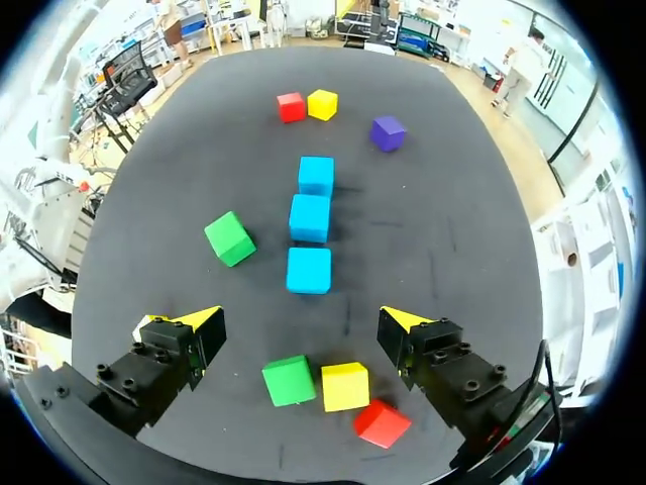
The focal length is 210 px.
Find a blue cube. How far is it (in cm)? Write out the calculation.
Location: (308, 263)
Endpoints: (287, 270), (331, 270)
Size in pixels = 331 - 287 = 44 px
Actual size ≈ 3.1 cm
Depth = focal length · actual size / size in pixels = 210 · 3.1 / 44 = 14.8 cm
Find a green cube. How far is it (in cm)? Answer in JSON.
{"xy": [227, 236], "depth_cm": 16.1}
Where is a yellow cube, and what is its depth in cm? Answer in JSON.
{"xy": [346, 391], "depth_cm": 11.4}
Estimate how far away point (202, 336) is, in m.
0.075
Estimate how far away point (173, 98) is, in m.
0.331
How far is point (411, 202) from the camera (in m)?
0.203
